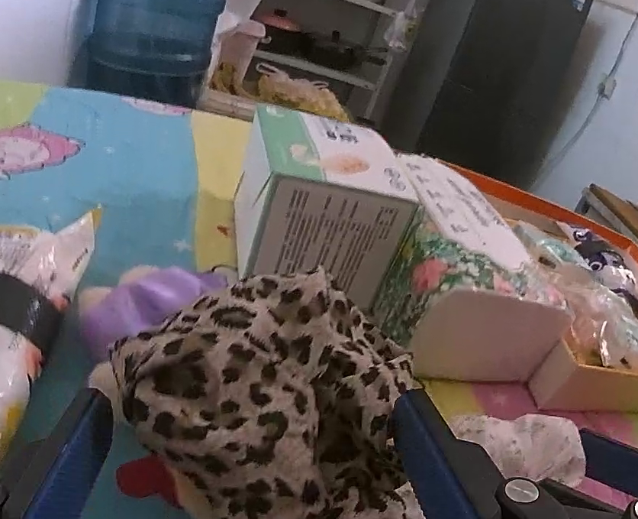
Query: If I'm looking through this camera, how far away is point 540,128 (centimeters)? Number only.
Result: 201.6
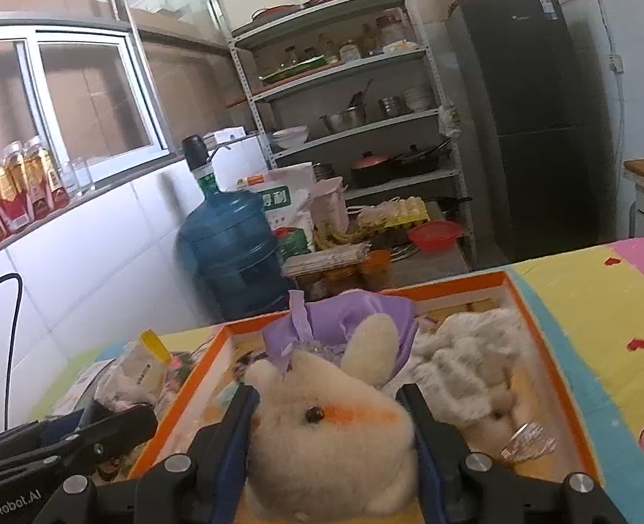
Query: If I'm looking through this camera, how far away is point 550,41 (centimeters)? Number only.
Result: 123.0
